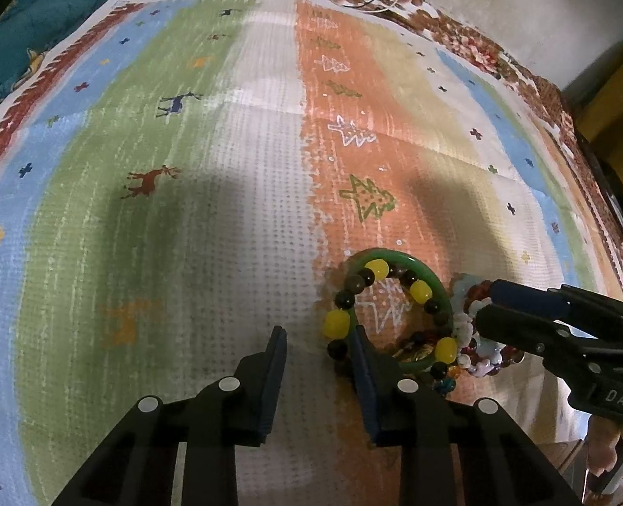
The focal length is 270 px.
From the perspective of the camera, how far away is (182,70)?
191 millimetres

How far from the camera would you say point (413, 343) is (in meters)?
0.14

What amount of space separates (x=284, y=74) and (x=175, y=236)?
0.629ft

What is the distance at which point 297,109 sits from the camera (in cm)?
20.0

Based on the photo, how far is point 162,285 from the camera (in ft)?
0.39

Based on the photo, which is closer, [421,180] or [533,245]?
[421,180]

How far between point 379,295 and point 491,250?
0.13m

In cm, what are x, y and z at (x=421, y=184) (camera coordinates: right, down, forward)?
(9.0, -5.8, 20.6)

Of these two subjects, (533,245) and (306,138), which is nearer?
(306,138)

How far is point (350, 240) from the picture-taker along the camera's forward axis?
161 millimetres

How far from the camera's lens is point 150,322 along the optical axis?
0.11m

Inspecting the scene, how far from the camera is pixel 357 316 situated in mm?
142

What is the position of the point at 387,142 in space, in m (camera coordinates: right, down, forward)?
(0.066, -0.097, 0.216)

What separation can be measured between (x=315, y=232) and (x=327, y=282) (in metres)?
0.03

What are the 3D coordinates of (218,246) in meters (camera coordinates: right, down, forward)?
(-0.049, -0.004, 0.136)

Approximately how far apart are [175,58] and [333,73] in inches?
6.64

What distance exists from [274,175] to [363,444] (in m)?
0.17

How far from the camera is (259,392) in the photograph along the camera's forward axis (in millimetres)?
75

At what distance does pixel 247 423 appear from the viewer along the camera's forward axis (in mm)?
64

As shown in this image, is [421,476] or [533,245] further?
[533,245]

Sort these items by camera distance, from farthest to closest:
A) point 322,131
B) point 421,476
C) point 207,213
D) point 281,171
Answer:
point 322,131, point 281,171, point 207,213, point 421,476

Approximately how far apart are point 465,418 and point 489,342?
11.2 centimetres

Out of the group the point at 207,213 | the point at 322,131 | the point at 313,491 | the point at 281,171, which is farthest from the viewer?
the point at 322,131
